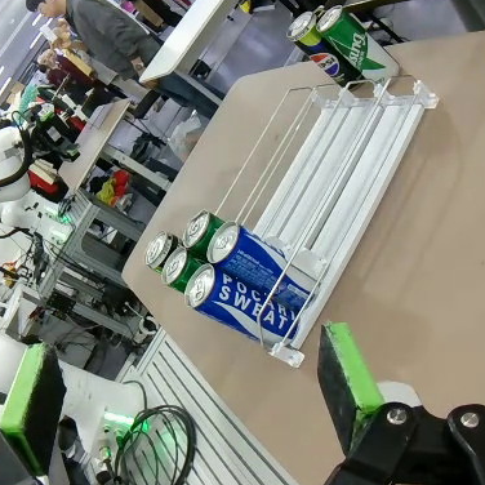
Quick check: width of the blue Pocari Sweat can seen at <237, 252>? -> 5 cm.
Depth estimate for the can rack, please. -> 62 cm.
wondering how long the blue Pocari Sweat can seen at <237, 252> is -> 13 cm.
Between the black aluminium Pepsi can seen at <303, 34> and the blue Pocari Sweat can seen at <237, 252>, which is nearer the lens? -> The blue Pocari Sweat can.
